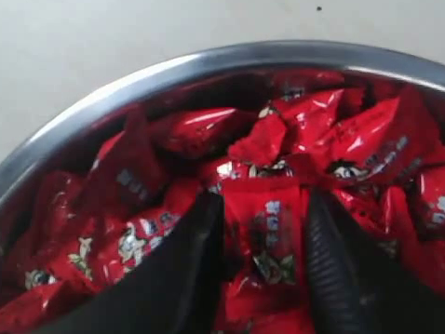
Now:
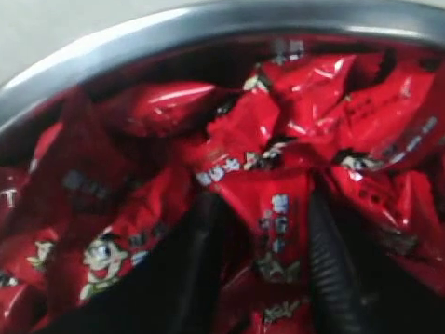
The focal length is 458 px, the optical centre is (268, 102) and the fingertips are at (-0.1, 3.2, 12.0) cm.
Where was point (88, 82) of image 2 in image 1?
[146, 100]
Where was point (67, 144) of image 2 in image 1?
[124, 148]
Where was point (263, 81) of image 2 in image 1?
[274, 111]
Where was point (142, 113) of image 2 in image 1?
[180, 131]
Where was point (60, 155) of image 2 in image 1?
[118, 156]
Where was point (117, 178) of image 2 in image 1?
[155, 184]
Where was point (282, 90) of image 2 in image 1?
[289, 117]
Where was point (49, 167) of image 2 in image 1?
[108, 166]
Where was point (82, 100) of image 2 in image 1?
[140, 114]
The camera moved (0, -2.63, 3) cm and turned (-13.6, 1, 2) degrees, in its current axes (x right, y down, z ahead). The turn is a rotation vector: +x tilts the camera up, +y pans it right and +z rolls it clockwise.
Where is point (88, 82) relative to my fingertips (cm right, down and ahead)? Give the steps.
Match in image 1: (146, 100)
Lens distortion: small
Without the rotation = (146, 100) rotated by (13.6, -1, -2) degrees = (132, -7)
Shift in y = -7 − 82 = -89 px
Pixels from centre = -7 − 102 = -109 px
Depth = (focal length × move down − pixels from centre × move ahead) / shift = (458 × (-2.63) − (-109) × 3) / (-89) = (-1204.54 − (-327)) / (-89) = -877.54 / (-89) = 9.9 cm
Right of the camera = (x − centre x) × depth / focal length = (88 − 268) × 9.9 / 458 = -3.9 cm
Down from the camera = (y − centre y) × depth / focal length = (82 − 102) × 9.9 / 458 = -0.4 cm
From the fingertips = (right, down, depth) − fingertips = (-3.9, -0.4, 9.9) − (-0.1, 3.2, 12.0) = (-3.8, -3.6, -2.1) cm
Is that point where the fingertips would close? no
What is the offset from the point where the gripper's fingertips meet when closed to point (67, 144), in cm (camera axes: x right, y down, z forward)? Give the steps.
Match in image 1: (124, 148)
Lens distortion: small
Without the rotation = (124, 148) rotated by (13.6, -1, -2) degrees = (114, 44)
Shift in y = 44 − 144 = -100 px
Pixels from centre = 44 − 102 = -58 px
Depth = (focal length × move down − pixels from centre × move ahead) / shift = (458 × (-2.63) − (-58) × 3) / (-100) = (-1204.54 − (-174)) / (-100) = -1030.54 / (-100) = 10.3 cm
Right of the camera = (x − centre x) × depth / focal length = (67 − 268) × 10.3 / 458 = -4.5 cm
Down from the camera = (y − centre y) × depth / focal length = (144 − 102) × 10.3 / 458 = 0.9 cm
From the fingertips = (right, down, depth) − fingertips = (-4.5, 0.9, 10.3) − (-0.1, 3.2, 12.0) = (-4.4, -2.3, -1.7) cm
Is that point where the fingertips would close? no
